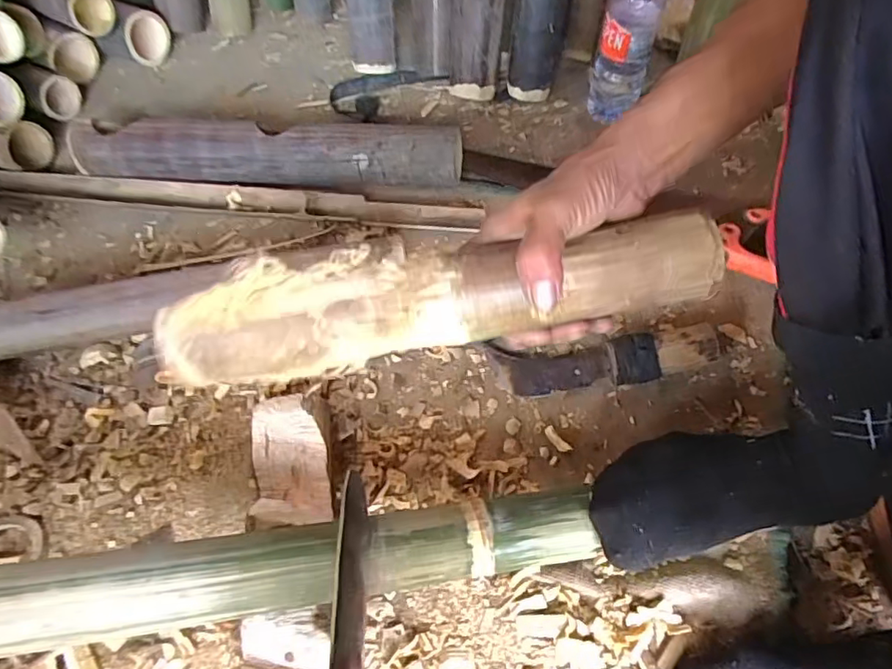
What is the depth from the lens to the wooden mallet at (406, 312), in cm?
35.3
